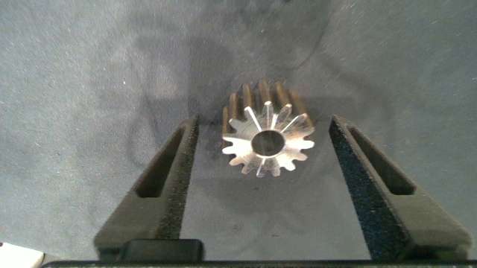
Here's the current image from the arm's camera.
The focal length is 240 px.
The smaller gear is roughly 40 millimetres across.
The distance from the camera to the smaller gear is 113 millimetres.
